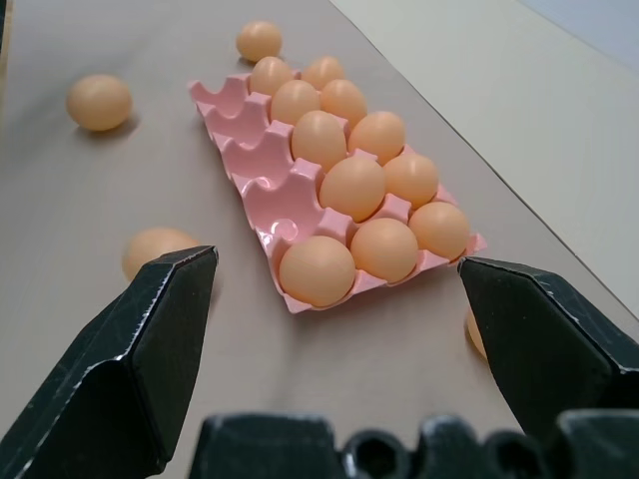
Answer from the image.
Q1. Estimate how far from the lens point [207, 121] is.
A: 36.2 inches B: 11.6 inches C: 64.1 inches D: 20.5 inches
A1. B

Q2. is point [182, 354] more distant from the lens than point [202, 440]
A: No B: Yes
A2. B

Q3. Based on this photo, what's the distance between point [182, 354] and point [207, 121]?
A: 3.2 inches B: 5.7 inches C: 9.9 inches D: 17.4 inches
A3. C

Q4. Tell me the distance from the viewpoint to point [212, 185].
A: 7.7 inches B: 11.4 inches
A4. B

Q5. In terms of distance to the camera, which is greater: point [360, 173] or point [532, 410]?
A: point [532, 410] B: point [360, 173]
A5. B

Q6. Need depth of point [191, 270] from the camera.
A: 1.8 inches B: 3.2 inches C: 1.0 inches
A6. B

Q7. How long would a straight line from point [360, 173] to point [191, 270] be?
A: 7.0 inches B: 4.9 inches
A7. A

